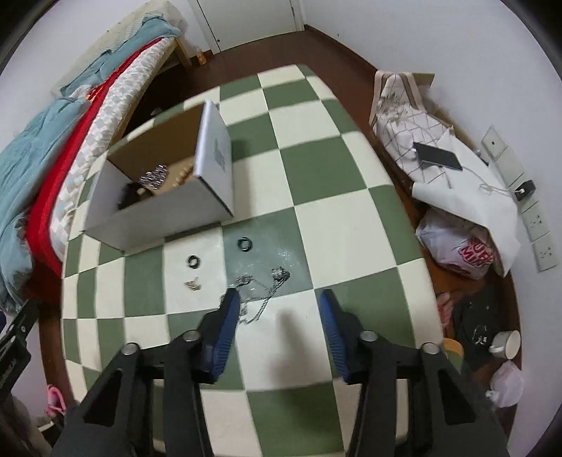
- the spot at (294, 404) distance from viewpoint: 6 inches
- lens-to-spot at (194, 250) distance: 8 inches
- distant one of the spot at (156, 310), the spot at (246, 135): the spot at (246, 135)
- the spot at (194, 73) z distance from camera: 53 inches
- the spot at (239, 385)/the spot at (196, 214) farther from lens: the spot at (196, 214)
